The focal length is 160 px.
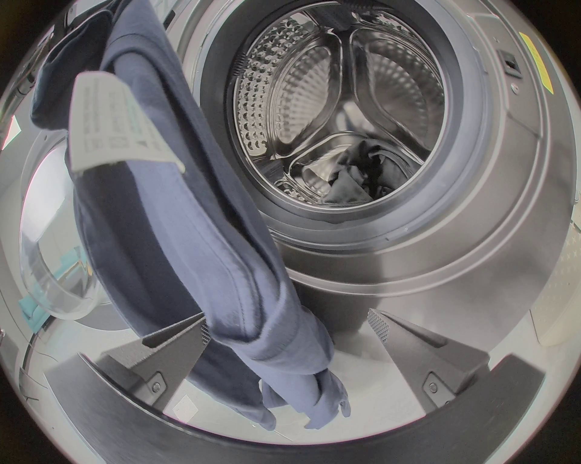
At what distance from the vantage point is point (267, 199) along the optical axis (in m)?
0.253

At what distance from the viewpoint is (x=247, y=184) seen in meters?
0.249

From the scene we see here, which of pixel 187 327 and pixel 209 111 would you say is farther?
pixel 209 111

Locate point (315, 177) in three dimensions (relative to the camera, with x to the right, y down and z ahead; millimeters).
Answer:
(71, -160, 450)

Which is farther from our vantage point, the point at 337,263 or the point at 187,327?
the point at 337,263

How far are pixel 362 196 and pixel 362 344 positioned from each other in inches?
10.66

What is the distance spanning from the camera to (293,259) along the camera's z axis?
0.726ft

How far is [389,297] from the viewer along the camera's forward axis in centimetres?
15.9

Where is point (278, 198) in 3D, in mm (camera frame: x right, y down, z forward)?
(-22, -55, 259)

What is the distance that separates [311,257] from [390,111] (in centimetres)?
36.0

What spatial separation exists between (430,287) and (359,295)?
8.4 cm

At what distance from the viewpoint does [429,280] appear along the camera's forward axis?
0.124 metres

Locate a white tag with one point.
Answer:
(115, 127)

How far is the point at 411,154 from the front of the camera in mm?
285

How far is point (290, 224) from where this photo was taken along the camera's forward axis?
0.203 metres

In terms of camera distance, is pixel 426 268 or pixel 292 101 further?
pixel 292 101

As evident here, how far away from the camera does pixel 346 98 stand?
28.5 centimetres

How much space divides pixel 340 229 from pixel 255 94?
429 mm
